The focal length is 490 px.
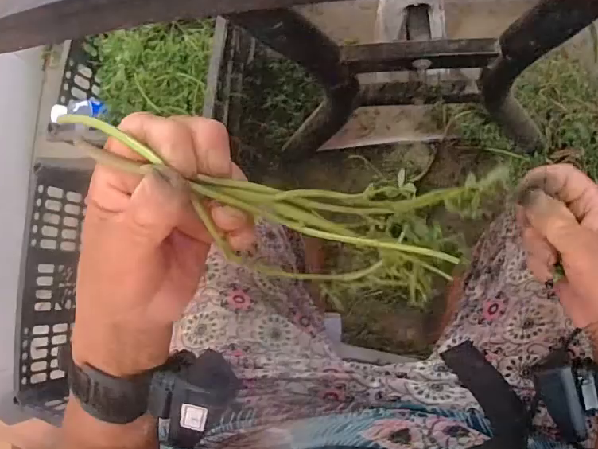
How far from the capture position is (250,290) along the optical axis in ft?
1.552

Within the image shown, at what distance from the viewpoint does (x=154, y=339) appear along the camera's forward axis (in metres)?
0.252

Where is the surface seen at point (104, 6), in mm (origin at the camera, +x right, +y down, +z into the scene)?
(-115, -127, 253)

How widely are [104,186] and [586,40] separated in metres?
1.012

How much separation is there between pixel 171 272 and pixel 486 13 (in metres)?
0.875

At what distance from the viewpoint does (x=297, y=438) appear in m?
0.324

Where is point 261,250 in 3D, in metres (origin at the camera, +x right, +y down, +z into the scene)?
(-0.038, 0.027, 0.506)

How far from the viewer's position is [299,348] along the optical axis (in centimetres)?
45.7

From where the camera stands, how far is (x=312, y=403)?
393 mm

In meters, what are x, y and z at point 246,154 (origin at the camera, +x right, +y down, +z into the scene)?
(-0.095, -0.127, 0.880)

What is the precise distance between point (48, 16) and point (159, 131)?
15.6 cm

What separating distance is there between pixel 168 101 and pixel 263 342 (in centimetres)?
49.0

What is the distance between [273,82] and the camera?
973mm

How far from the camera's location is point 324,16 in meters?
0.987

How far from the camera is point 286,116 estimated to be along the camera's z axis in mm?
984

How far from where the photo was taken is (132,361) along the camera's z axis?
0.813 ft
